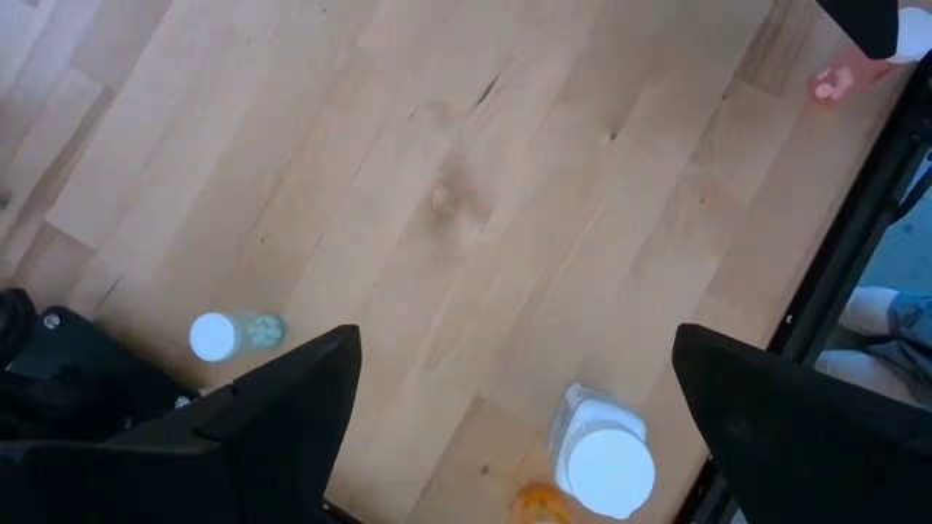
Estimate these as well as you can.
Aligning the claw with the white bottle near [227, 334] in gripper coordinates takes 0.143 m left and 0.066 m down.
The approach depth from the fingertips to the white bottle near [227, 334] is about 0.131 m.
